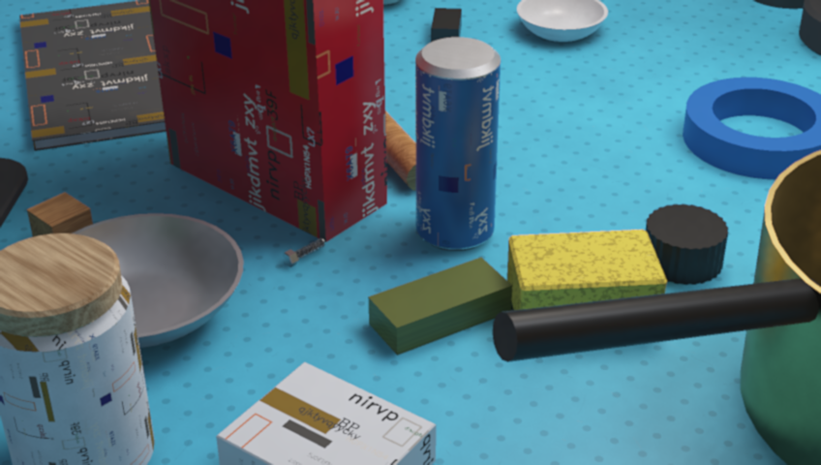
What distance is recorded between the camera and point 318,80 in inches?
30.54

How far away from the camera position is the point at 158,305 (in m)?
0.781

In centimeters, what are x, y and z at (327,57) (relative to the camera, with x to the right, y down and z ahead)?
(-5.1, -10.8, 77.5)

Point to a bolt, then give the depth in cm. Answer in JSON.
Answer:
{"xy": [298, 254], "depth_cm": 82.3}

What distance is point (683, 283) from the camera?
2.633 ft

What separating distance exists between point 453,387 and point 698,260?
0.608 feet

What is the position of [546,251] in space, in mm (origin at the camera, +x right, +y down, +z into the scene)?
(83, 11, 764)

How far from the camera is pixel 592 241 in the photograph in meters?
0.772

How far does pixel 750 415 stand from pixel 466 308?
6.90 inches

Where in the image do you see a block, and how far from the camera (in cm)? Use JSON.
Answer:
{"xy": [445, 23], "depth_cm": 109.0}

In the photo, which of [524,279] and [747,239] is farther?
[747,239]

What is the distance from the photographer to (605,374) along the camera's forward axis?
2.398 ft

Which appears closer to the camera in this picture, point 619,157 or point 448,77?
point 448,77

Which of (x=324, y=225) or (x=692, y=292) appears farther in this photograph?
(x=324, y=225)

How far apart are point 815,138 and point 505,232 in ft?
0.801

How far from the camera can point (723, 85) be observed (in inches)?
38.42

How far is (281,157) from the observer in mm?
835

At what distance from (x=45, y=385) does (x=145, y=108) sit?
1.381 ft

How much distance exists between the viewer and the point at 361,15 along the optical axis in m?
0.785
